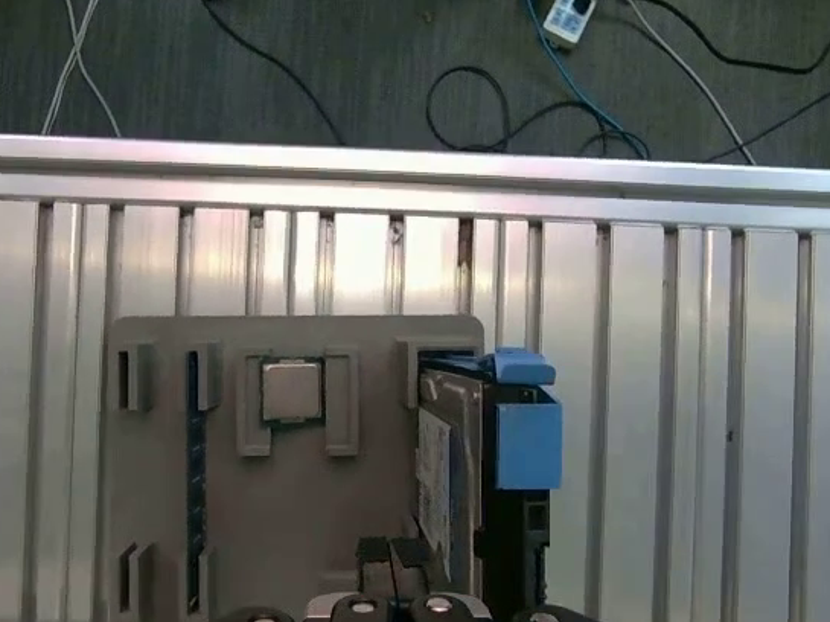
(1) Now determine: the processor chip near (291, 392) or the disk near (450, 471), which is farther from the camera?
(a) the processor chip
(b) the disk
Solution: a
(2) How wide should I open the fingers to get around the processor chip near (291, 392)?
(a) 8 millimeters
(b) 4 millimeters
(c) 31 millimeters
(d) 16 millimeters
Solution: c
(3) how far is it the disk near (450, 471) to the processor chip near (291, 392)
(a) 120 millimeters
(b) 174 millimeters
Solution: a
